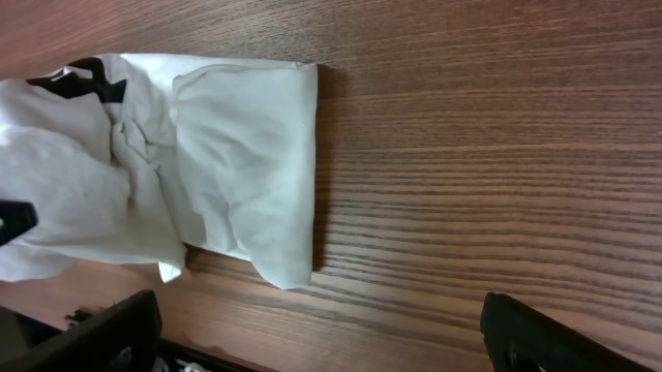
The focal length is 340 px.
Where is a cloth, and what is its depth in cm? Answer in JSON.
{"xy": [157, 143], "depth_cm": 28.9}
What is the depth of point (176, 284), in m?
0.379
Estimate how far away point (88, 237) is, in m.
0.252
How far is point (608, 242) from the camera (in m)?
0.184
